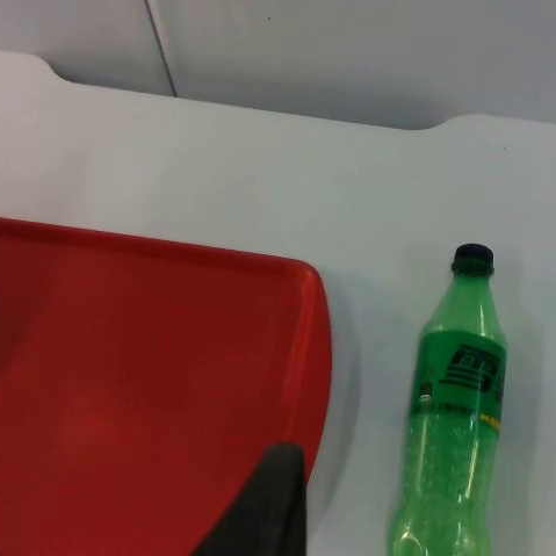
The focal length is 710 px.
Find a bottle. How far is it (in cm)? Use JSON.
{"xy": [459, 376], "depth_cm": 46.1}
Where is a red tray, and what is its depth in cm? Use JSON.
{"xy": [142, 365], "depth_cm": 53.2}
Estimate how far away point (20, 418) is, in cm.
51.5
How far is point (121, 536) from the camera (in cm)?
47.3
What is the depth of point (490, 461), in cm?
45.2
